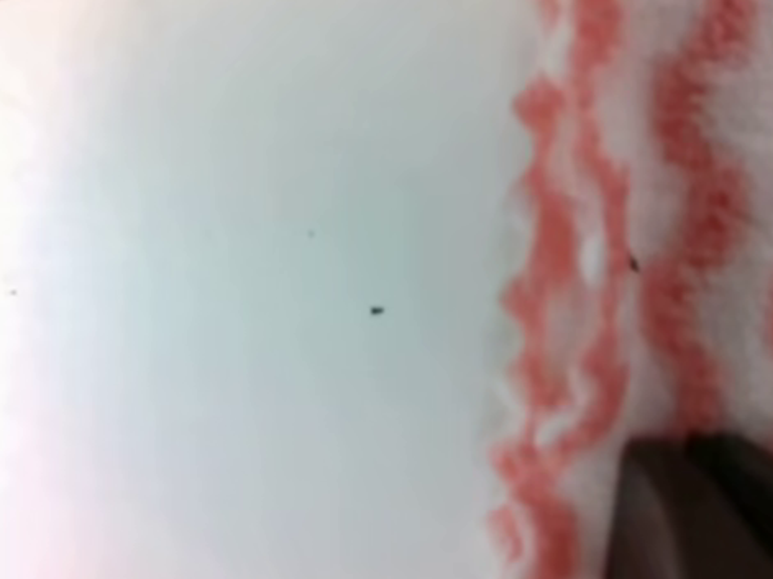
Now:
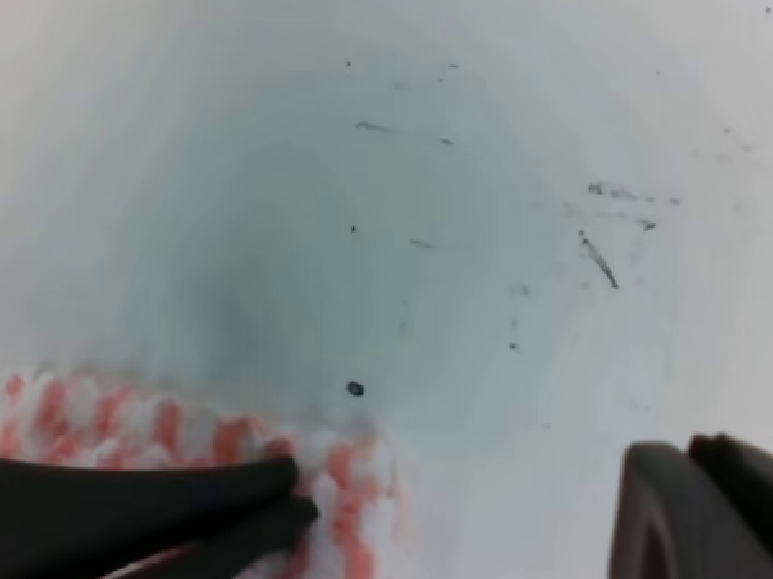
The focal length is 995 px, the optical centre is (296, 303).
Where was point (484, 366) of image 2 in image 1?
out of view
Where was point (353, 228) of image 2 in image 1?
out of view
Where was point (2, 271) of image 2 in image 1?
out of view
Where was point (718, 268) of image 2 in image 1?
out of view
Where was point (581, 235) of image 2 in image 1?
out of view
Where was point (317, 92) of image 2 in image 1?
out of view
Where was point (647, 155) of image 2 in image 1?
out of view
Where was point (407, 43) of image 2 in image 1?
out of view
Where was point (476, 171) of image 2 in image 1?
out of view
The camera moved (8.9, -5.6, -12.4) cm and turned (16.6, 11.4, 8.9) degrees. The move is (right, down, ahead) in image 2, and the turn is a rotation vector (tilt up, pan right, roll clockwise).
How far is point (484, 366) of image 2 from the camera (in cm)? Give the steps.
Same point in image 1: out of view, so can't triangulate
Estimated depth ≈ 21.9 cm
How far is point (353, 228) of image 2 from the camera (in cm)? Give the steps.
Same point in image 1: out of view, so can't triangulate
Estimated depth ≈ 22.7 cm
